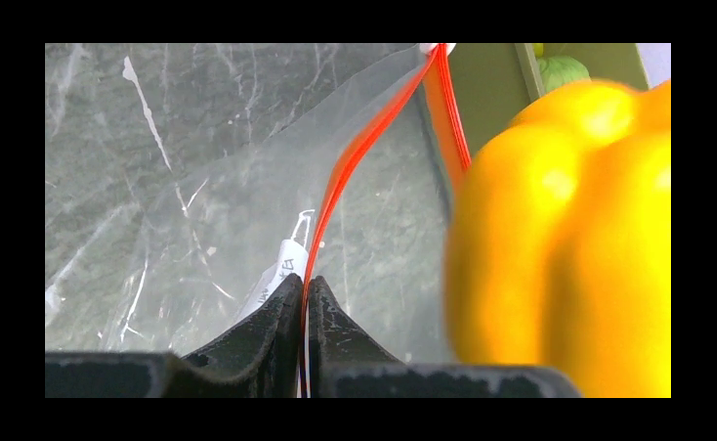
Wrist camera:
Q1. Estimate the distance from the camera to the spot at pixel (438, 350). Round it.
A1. 49cm

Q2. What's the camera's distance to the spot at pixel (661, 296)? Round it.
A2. 8cm

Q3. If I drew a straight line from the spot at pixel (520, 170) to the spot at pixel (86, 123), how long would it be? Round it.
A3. 34cm

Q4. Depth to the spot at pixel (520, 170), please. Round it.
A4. 9cm

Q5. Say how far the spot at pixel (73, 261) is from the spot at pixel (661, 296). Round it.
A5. 33cm

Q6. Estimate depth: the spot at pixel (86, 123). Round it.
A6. 31cm

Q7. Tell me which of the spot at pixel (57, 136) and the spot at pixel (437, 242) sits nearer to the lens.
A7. The spot at pixel (57, 136)

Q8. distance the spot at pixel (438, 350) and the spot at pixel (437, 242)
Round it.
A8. 13cm

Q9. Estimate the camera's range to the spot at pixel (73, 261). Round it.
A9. 29cm

